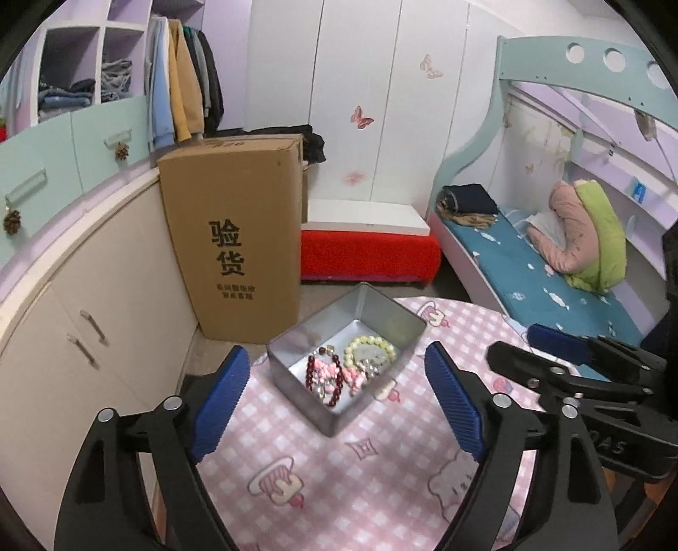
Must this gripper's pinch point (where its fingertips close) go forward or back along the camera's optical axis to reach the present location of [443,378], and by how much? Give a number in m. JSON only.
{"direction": "back", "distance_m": 0.039}

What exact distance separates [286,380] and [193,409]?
161 mm

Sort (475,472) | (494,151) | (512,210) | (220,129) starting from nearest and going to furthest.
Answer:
1. (475,472)
2. (220,129)
3. (494,151)
4. (512,210)

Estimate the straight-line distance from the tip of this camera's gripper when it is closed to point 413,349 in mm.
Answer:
165

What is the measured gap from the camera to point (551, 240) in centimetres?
111.0

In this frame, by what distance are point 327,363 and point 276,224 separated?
0.587 meters

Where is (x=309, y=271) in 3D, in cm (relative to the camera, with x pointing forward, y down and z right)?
(135.3, -5.5, -12.7)

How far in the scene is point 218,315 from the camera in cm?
102.8

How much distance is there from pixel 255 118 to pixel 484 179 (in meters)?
1.423

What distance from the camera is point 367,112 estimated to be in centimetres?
116.5

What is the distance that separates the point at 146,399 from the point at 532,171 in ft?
7.968

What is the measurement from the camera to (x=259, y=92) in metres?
1.044

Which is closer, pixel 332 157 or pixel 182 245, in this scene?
pixel 182 245

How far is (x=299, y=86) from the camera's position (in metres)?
1.049

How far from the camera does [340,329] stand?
33.1 centimetres

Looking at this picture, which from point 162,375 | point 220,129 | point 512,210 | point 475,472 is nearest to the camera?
point 475,472

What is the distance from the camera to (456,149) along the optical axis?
4.249 feet

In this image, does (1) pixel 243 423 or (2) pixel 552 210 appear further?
(2) pixel 552 210

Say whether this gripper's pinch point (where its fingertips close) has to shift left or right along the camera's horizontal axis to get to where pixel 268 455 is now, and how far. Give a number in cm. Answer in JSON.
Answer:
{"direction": "left", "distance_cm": 6.2}

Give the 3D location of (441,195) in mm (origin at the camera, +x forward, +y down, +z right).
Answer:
(1380, -509, 623)

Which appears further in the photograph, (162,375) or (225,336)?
(225,336)

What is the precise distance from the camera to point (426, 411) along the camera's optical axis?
250mm

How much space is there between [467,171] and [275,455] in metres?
1.694

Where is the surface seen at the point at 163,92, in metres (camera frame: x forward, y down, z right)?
(0.565, -0.644, -0.579)

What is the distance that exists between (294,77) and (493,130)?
117.9 centimetres

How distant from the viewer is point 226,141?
74.3 centimetres

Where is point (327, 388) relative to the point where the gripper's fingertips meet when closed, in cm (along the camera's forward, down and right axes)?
(13.3, 7.9, -0.7)
